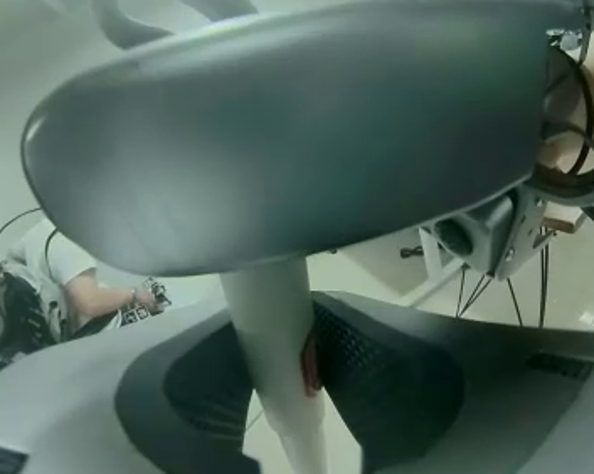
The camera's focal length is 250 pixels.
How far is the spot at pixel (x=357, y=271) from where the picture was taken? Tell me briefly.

Approximately 1.88 m.

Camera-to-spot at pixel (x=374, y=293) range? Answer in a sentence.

The camera is 1.63 m from the spot at pixel (x=374, y=293).

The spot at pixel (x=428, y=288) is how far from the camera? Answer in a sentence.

Its depth is about 1.40 m.

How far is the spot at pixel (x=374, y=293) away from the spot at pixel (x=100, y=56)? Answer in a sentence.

It's about 2.64 m.

